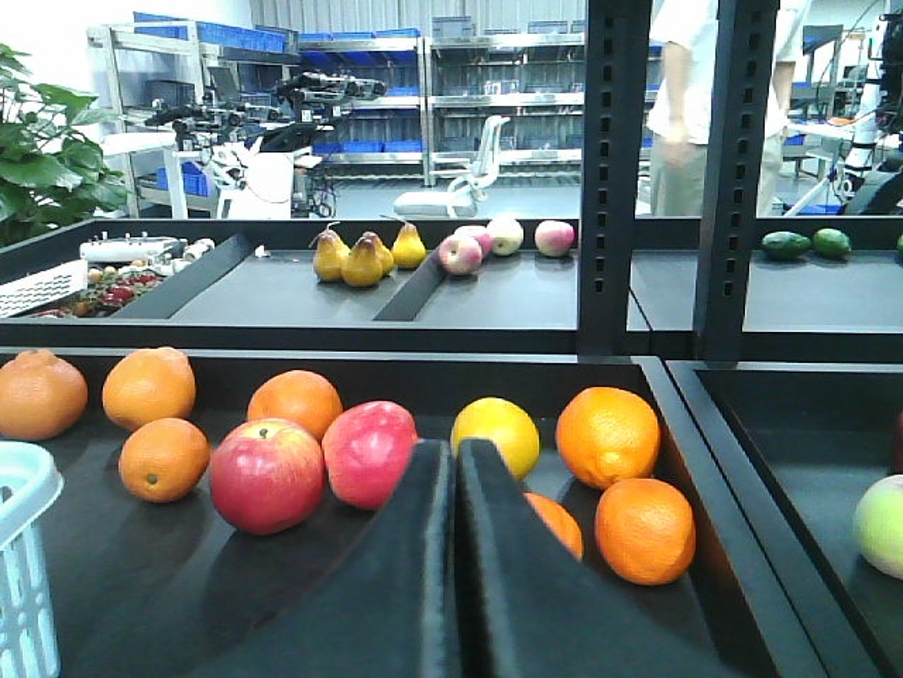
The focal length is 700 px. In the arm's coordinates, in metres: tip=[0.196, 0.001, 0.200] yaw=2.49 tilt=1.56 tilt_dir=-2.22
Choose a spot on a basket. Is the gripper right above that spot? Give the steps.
Basket: pixel (30, 476)
Spot straight below the gripper: below the image
Error right in the image: about -0.237 m
Error up in the image: about 0.240 m
Image right, in the arm's axes = (cos(yaw), sin(yaw)) = (cos(2.49), sin(2.49)) = (-0.795, 0.606)
Image up, in the arm's axes = (-sin(yaw), cos(yaw)) = (-0.606, -0.795)
Move = error right * image right + error up * image up = -0.237 * (-0.795, 0.606) + 0.240 * (-0.606, -0.795) = (0.043, -0.334) m
New position = tip + move = (0.196, 0.001) + (0.043, -0.334) = (0.239, -0.333) m
Distance to move = sqrt(0.043^2 + (-0.334)^2) = 0.337 m
Lined up (within 0.02 m)? 0.337 >= 0.02, so no
